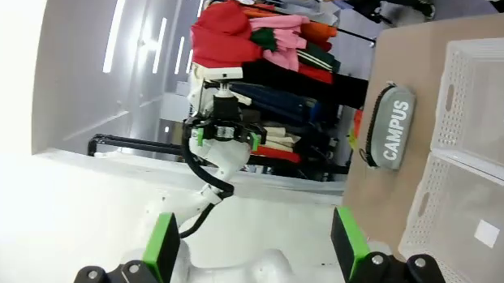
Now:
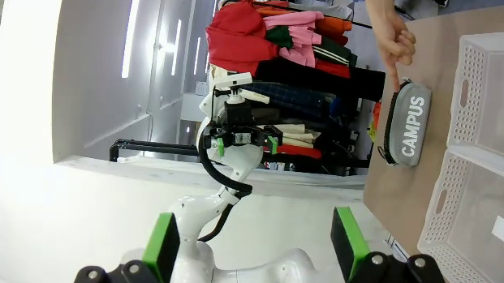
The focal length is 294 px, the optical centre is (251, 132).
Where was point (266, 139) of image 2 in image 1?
[249, 136]
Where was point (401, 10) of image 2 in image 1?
[387, 20]
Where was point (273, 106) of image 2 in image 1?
[255, 108]
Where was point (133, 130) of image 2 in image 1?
[112, 126]
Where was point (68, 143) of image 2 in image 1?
[47, 135]
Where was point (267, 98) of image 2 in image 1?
[249, 99]
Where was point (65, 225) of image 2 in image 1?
[40, 219]
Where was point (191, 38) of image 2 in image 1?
[174, 37]
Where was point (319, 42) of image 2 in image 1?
[303, 46]
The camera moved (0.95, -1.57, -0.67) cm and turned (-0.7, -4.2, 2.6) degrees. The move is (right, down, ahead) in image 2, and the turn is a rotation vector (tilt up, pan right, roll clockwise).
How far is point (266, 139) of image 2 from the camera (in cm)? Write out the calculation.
In image 1: (249, 136)
Lens distortion: small
Corrected for the turn = (249, 136) rotated by (0.7, 4.2, -2.6) degrees = (271, 132)
Disparity in y = 132 - 139 = -7 px, too small to triangulate
Depth by eye: about 59.6 cm
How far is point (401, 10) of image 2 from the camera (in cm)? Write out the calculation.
In image 1: (387, 20)
Lens distortion: too large to triangulate
Depth by eye: about 204.2 cm
